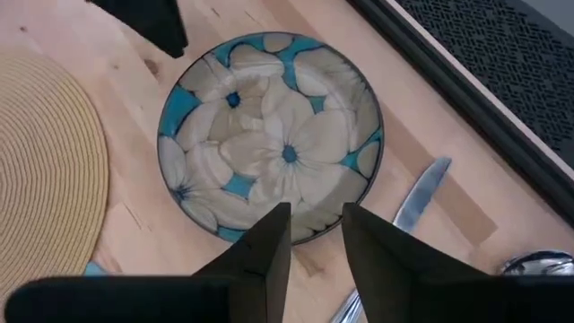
From the camera's perspective, is 'to the left of the spoon at (538,263)' a wrong description of where the knife at (420,195) is?
=> no
Which should a helper touch first if told to work through the objects from right to left in this photo, the knife at (420,195) or the spoon at (538,263)?
=> the spoon
Which is nearer to bumping into the bottom border of the picture: the spoon at (538,263) or the knife at (420,195)?
=> the spoon
